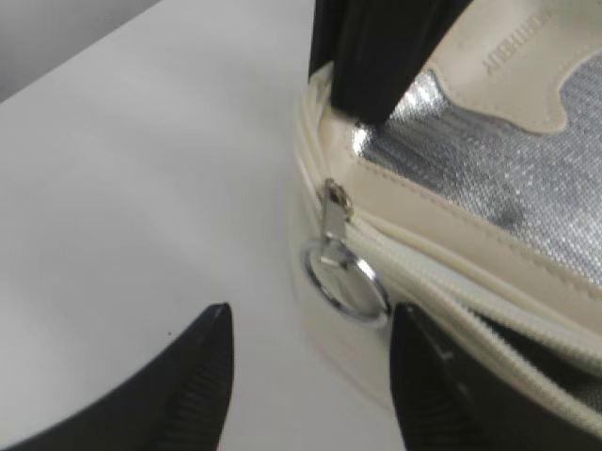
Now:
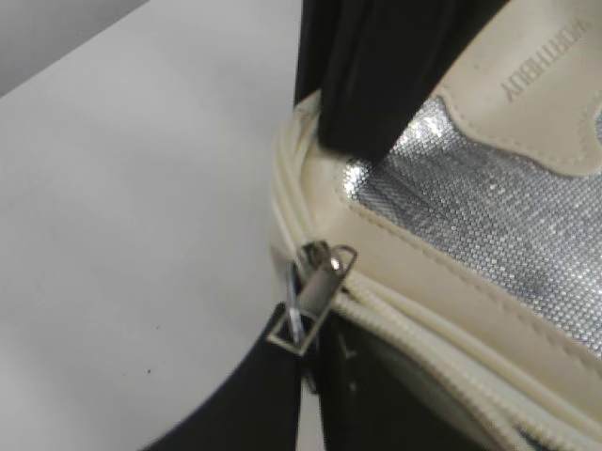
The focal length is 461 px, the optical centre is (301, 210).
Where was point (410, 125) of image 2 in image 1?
[407, 94]
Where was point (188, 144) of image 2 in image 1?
[198, 136]
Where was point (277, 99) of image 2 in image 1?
[279, 95]
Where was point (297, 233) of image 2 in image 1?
[316, 177]
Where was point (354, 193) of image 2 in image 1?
[361, 151]
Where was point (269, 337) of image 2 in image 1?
on the gripper
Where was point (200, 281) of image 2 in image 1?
[213, 257]
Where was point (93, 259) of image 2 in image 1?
[113, 239]
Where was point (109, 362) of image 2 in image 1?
[131, 328]
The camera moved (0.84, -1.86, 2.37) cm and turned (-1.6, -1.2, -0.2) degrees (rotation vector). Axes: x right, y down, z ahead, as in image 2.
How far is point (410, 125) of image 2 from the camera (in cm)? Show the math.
Same point in image 1: (407, 94)
Lens distortion: small
With the camera's turn undone = (407, 94) rotated by (1.6, 1.2, 0.2) degrees = (418, 80)
Parallax in y = 80 - 125 = -45 px
Pixels from centre = 80 - 210 = -130 px
Depth = (focal length × move down - pixels from centre × move ahead) / parallax = (461 × (-1.86) - (-130) × 2.37) / (-45) = (-857.46 - (-308.1)) / (-45) = -549.36 / (-45) = 12.2 cm
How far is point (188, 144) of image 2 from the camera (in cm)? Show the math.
Same point in image 1: (198, 136)
Lens distortion: small
With the camera's turn undone = (198, 136) rotated by (1.6, 1.2, 0.2) degrees = (208, 123)
Parallax in y = 123 - 144 = -21 px
Pixels from centre = 123 - 210 = -87 px
Depth = (focal length × move down - pixels from centre × move ahead) / parallax = (461 × (-1.86) - (-87) × 2.37) / (-21) = (-857.46 - (-206.19)) / (-21) = -651.27 / (-21) = 31.0 cm
